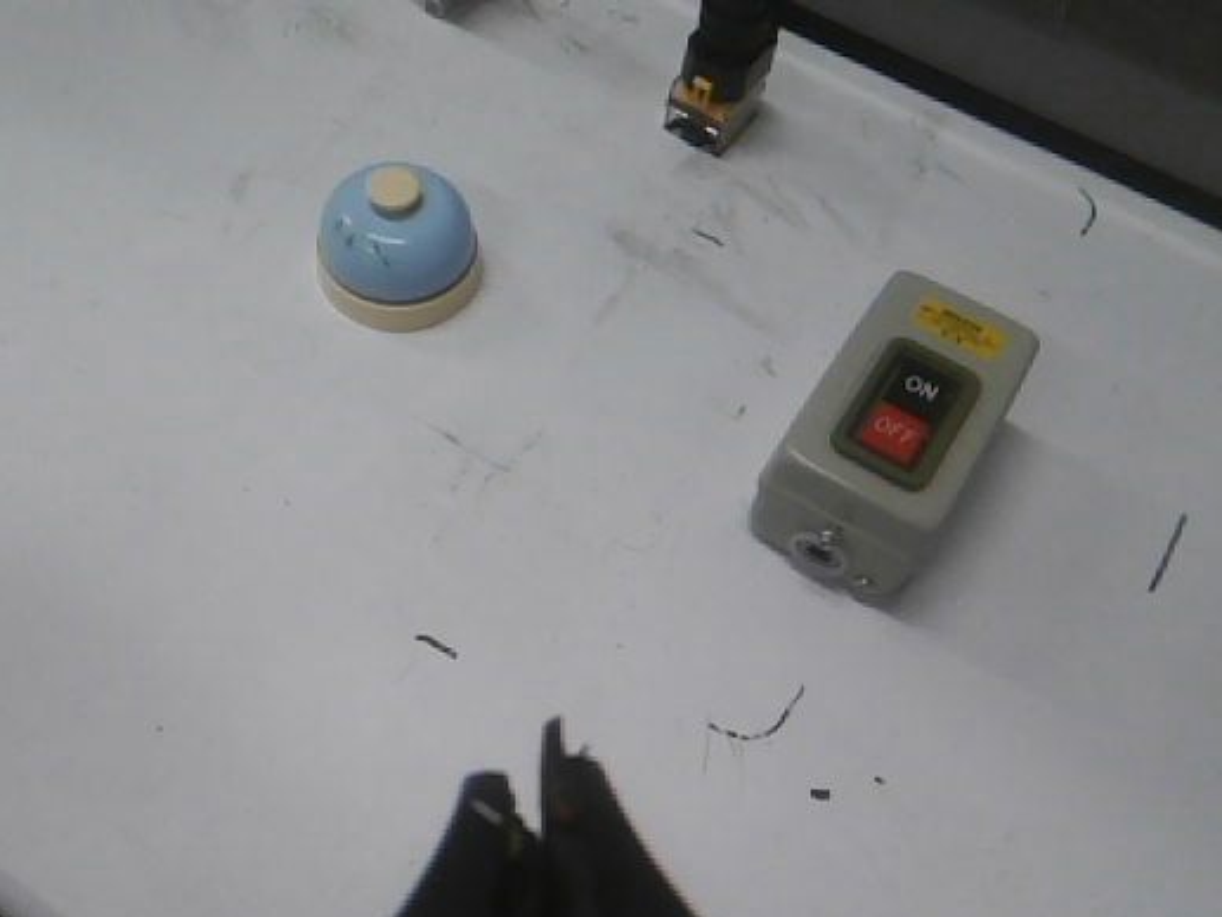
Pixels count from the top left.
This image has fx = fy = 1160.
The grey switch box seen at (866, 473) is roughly 5.4 cm across.
